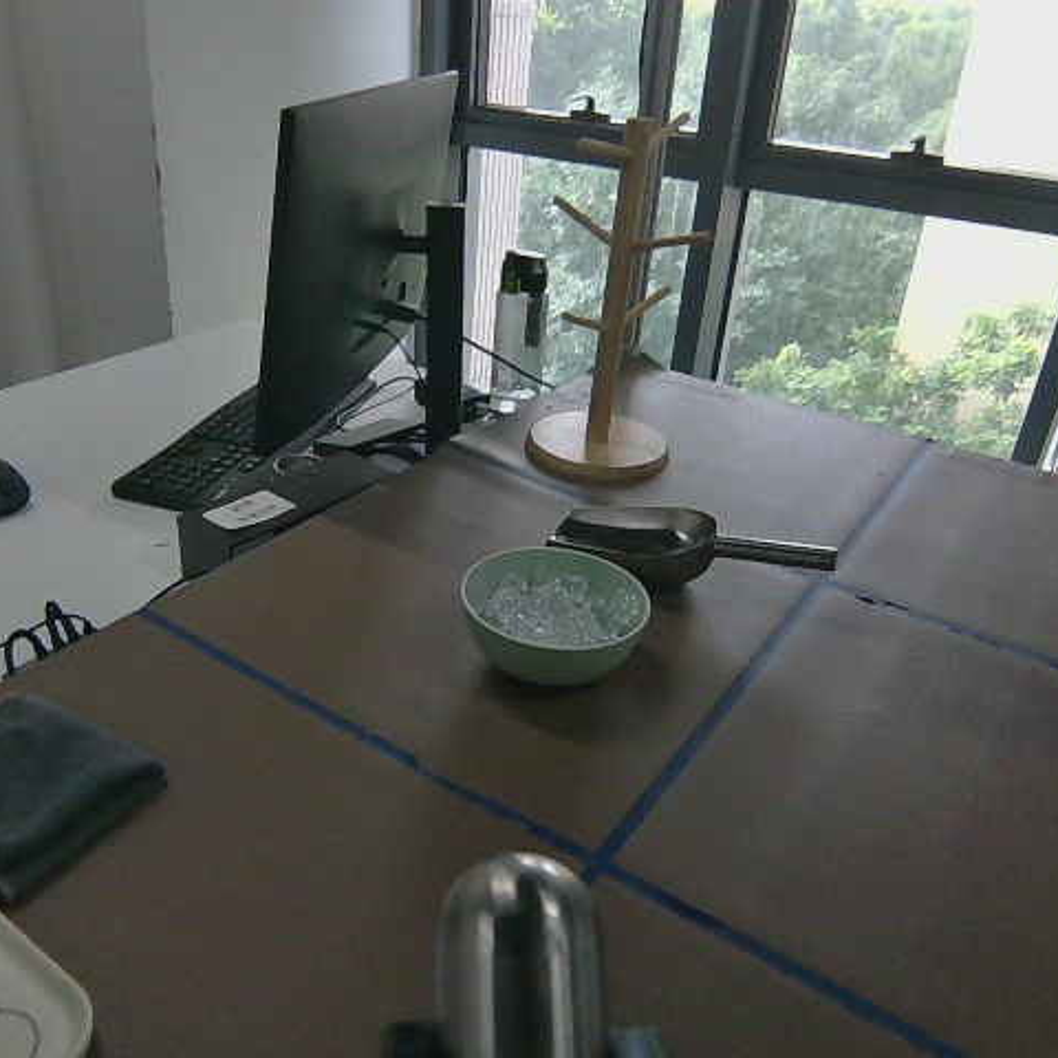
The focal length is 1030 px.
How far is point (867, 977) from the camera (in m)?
0.528
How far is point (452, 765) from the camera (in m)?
0.651
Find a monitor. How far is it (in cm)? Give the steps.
Position in the image: (364, 155)
Opposite edges: (338, 407), (370, 89)
Span in pixels = sqrt((370 - 338)**2 + (407 - 89)**2) = 320 px
Actual span ~ 31.4 cm
Depth = focal length * actual span / span in pixels = 1030 * 31.4 / 320 = 101.1 cm
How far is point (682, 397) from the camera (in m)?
1.255
